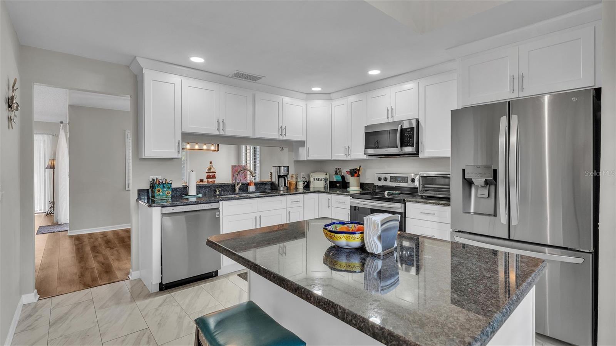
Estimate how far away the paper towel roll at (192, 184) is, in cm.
353.3
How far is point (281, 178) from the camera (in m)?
4.500
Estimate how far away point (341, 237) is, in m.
1.311
